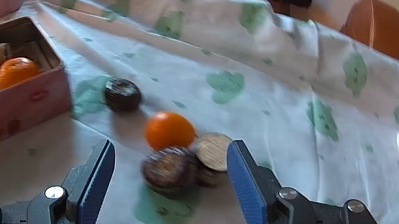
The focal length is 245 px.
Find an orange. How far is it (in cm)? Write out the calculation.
Position in the image: (169, 130)
Opposite edges: (144, 132), (194, 127)
Apparent span = √((194 - 144)² + (132 - 127)²) = 50 px
Physical span ≈ 3.9 cm
Distance from the camera = focal length × physical span / apparent span = 245 × 3.9 / 50 = 19.1 cm
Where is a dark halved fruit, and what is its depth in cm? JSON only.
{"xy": [169, 170], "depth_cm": 15.8}
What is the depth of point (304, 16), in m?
2.020
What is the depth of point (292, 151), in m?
0.201
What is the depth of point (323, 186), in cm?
16.7
